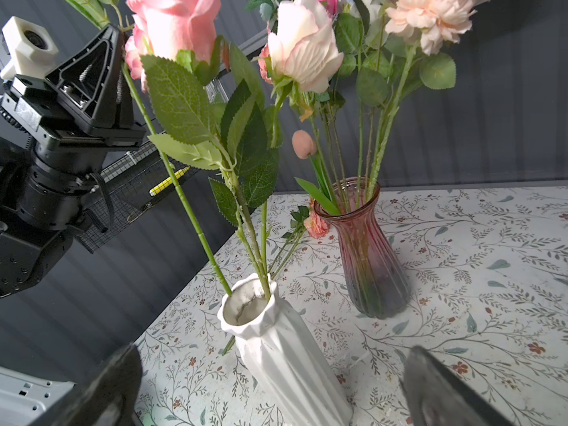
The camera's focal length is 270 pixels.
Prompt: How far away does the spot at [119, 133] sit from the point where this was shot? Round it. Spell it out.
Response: twenty-six centimetres

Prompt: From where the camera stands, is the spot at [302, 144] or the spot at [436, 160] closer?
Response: the spot at [302, 144]

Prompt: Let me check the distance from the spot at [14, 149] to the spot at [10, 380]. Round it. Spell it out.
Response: thirty-three centimetres

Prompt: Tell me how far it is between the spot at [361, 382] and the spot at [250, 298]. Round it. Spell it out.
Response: twenty-three centimetres

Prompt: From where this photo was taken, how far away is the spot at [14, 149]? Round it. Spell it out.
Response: twenty-six centimetres

